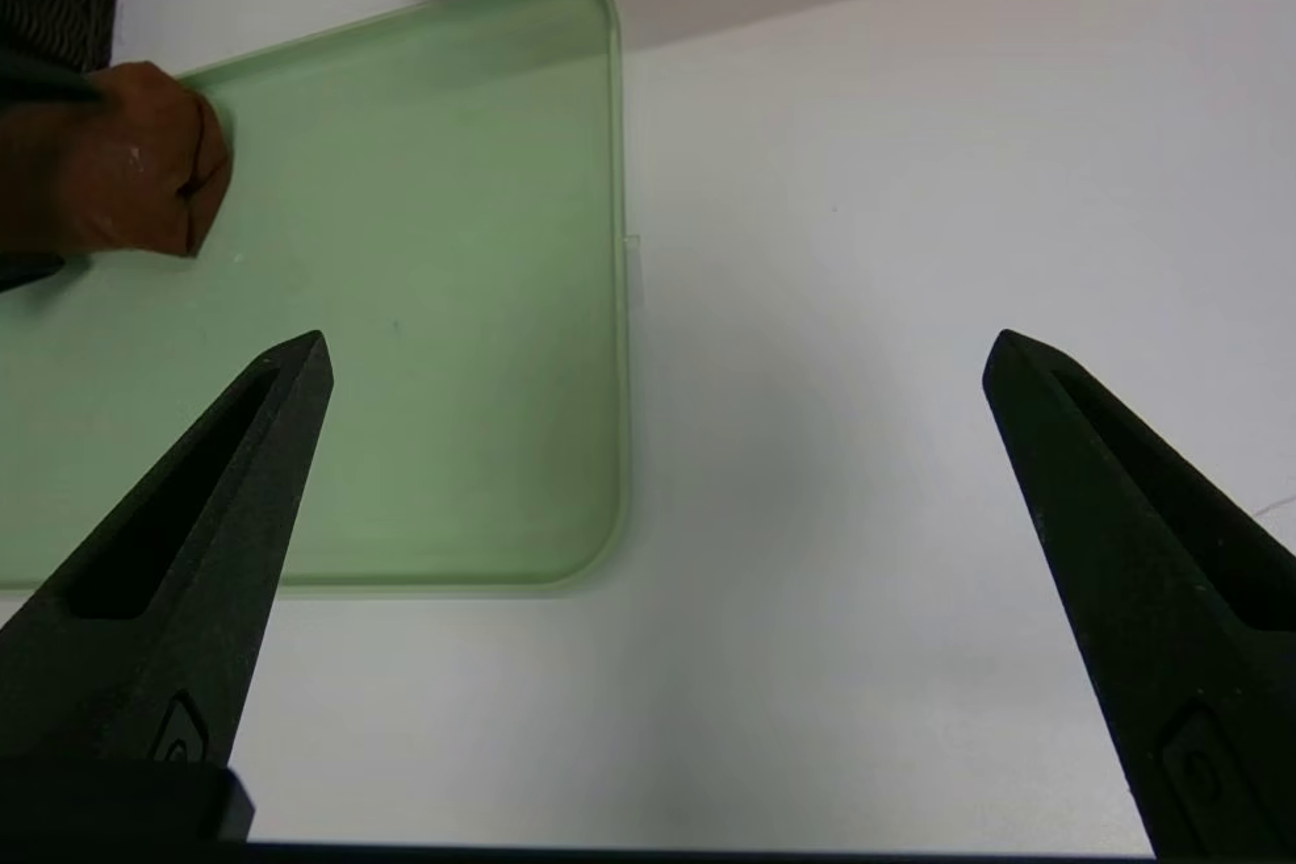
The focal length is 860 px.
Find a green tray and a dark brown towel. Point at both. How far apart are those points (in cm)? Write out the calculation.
Green tray: pixel (419, 228), depth ≈ 38.3 cm
Dark brown towel: pixel (104, 175), depth ≈ 39.4 cm
Gap across the image ≈ 15.1 cm
Depth gap = 39.4 − 38.3 = 1.1 cm
Total distance = √(gap across the image² + depth gap²) = √(15.1² + 1.1²) = 15.1 cm
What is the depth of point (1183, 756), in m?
0.075
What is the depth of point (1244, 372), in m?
0.260
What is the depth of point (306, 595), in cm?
36.5
